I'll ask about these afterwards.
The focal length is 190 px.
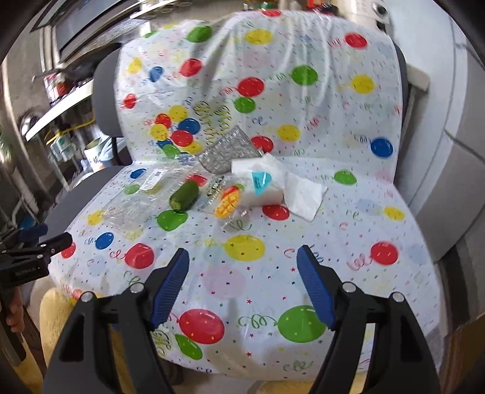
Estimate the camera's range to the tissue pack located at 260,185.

about 0.251 m

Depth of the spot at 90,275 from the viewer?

about 0.196 m

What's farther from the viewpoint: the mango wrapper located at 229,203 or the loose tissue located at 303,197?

the loose tissue

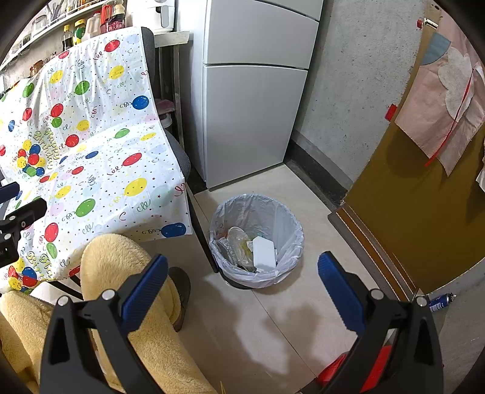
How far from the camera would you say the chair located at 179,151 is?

about 0.390 m

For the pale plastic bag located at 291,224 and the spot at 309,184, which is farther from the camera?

the spot at 309,184

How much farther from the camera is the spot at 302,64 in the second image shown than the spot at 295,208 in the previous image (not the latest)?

0.330 m

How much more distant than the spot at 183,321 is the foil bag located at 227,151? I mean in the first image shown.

about 0.148 m

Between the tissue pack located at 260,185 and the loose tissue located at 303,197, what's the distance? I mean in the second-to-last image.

about 0.093 m

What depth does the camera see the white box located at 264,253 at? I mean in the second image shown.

about 0.583 m

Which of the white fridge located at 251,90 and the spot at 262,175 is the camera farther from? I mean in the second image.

the spot at 262,175

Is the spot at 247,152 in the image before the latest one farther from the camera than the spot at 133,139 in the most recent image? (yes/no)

no

